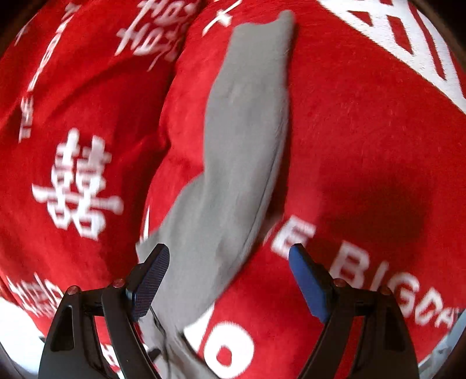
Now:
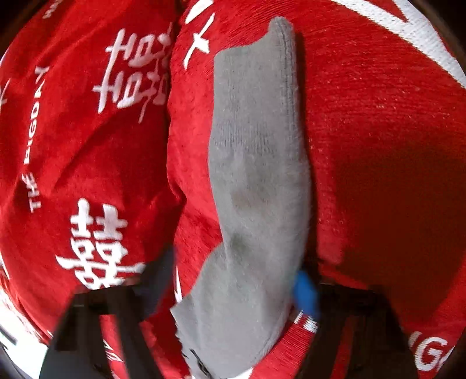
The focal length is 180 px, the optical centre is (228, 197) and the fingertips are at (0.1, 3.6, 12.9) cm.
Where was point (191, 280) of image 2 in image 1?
[162, 215]
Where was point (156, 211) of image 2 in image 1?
[141, 152]
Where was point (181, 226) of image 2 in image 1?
[161, 169]
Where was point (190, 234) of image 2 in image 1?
[169, 174]
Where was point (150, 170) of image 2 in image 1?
[145, 114]
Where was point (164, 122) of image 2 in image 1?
[169, 76]
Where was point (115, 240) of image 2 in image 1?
[96, 172]
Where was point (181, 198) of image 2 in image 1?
[167, 143]
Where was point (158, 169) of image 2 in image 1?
[152, 114]
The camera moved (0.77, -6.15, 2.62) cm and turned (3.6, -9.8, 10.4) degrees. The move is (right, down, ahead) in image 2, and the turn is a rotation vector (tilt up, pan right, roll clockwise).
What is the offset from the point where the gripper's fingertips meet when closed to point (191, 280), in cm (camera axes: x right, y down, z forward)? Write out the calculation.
Match in image 1: (162, 215)
Lens distortion: too large to triangulate
Depth ≈ 26.9 cm
Right of the camera ≈ -6.1 cm
Down from the camera ≈ 13.5 cm
From the fingertips = (right, down, depth) - fingertips = (-6.1, 13.5, 26.9) - (0.1, 3.6, 12.9) = (-6.2, 9.9, 14.0) cm
If I closed now, would that point be between the fingertips? no
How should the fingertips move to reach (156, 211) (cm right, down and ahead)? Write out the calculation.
Match in image 1: (141, 152)
Lens distortion: too large to triangulate
Depth ≈ 28.2 cm
Right of the camera ≈ -11.9 cm
Down from the camera ≈ 2.3 cm
From the fingertips = (right, down, depth) - fingertips = (-11.9, 2.3, 28.2) - (0.1, 3.6, 12.9) = (-12.0, -1.3, 15.3) cm
If I closed now, would that point be between the fingertips? no
